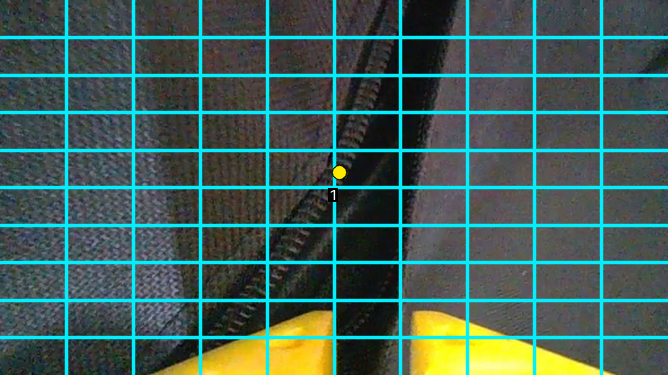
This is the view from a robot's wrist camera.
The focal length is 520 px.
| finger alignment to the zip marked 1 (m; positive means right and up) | -0.007, +0.025 |
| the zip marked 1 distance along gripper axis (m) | 0.017 |
